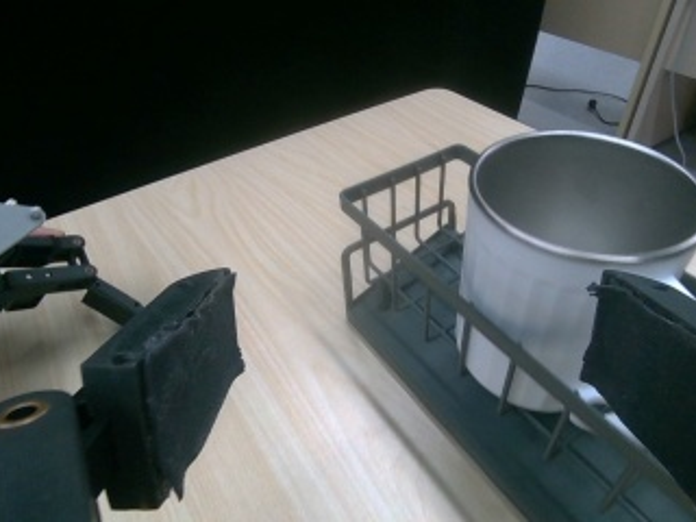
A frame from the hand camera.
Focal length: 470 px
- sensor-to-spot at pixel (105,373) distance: 6 centimetres
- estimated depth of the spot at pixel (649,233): 19 centimetres
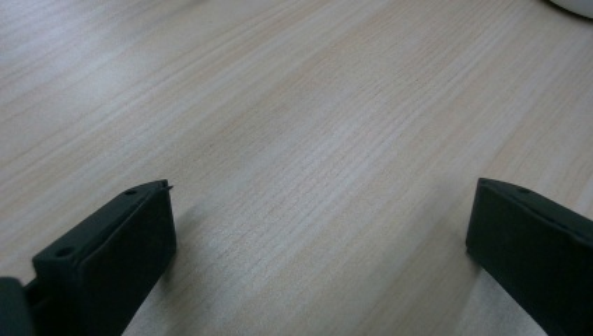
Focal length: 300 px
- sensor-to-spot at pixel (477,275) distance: 10 centimetres
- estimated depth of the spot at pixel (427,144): 12 centimetres
